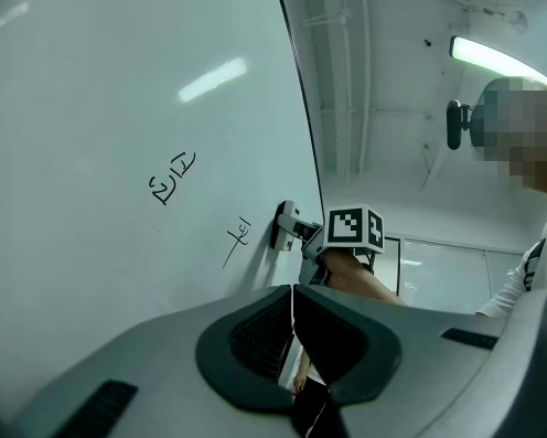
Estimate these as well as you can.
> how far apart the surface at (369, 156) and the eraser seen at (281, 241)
2.638 m.
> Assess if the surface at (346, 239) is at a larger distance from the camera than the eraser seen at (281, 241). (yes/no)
No.
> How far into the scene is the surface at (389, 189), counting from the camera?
2.189 m.
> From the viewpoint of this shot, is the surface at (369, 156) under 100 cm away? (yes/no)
No.
